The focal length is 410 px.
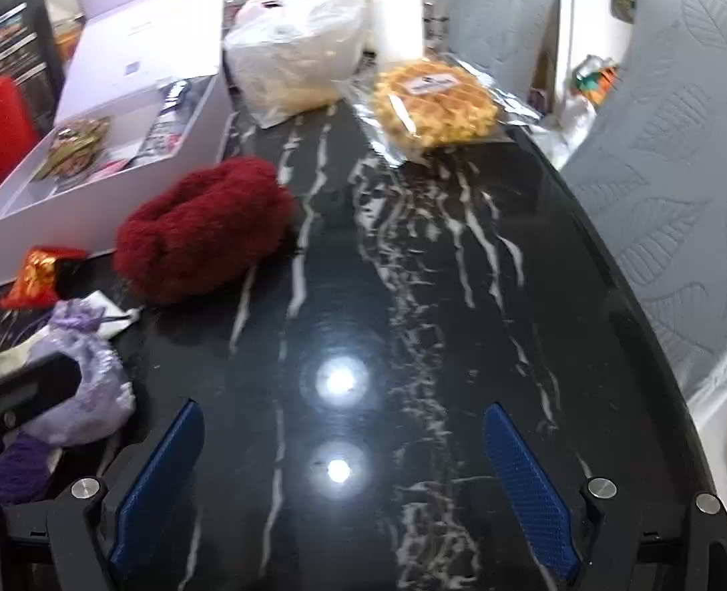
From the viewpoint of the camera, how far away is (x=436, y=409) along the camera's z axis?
0.163 m

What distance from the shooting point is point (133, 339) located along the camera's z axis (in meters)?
0.203

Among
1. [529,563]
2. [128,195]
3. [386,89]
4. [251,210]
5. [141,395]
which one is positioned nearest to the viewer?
[529,563]

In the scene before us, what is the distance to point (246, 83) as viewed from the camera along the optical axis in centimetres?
35.6

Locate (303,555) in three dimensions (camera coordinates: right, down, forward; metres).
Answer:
(-0.021, 0.094, 0.126)

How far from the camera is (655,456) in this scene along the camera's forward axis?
132mm

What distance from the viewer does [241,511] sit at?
13.9 centimetres

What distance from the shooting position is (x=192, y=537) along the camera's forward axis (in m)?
0.130

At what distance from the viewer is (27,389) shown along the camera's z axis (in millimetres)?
100

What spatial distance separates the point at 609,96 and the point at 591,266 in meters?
0.420

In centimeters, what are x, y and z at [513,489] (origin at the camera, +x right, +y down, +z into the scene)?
(3.9, 5.0, 9.3)

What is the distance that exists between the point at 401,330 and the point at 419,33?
0.991 feet

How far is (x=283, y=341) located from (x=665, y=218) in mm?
426

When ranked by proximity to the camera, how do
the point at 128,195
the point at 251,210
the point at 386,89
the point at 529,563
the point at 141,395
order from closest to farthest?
the point at 529,563 < the point at 141,395 < the point at 251,210 < the point at 128,195 < the point at 386,89

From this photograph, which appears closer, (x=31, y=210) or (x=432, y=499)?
(x=432, y=499)

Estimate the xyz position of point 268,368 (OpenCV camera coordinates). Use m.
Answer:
(-0.044, 0.034, 0.184)

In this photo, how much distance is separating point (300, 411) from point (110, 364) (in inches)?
3.64

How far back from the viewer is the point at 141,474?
7.5 cm

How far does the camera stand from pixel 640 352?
16.7 cm

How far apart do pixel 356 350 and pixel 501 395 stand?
68 mm

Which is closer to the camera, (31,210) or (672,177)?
(31,210)
